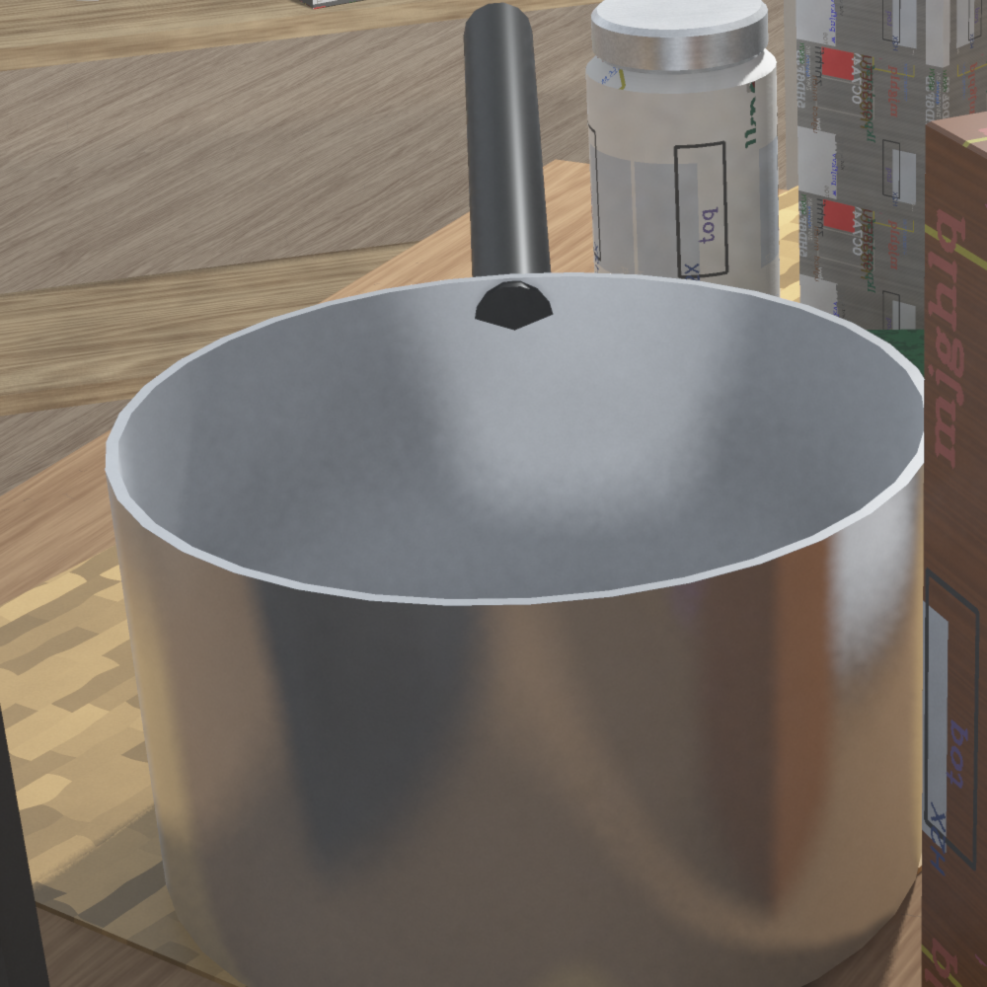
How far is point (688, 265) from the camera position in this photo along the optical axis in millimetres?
1006

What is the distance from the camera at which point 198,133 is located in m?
3.400

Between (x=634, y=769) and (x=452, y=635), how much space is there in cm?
5.2

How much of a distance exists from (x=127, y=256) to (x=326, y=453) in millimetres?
2255

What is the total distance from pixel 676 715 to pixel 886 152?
38.3 centimetres

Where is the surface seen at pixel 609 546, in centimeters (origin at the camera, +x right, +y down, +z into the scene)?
(3.2, 1.5, 85.0)

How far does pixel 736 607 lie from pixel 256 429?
0.634 ft

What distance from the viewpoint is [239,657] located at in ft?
2.216

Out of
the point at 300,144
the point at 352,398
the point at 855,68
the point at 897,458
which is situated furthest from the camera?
the point at 300,144

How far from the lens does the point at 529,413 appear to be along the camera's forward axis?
83.7 centimetres

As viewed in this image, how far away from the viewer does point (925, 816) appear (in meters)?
0.672

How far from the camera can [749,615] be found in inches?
25.94

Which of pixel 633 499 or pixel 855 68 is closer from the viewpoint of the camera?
pixel 633 499

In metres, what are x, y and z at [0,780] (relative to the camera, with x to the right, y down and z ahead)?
(-0.107, 0.062, 0.663)

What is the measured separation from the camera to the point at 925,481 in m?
0.639

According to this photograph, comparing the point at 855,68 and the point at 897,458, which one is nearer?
the point at 897,458

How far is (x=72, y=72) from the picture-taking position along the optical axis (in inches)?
143.61
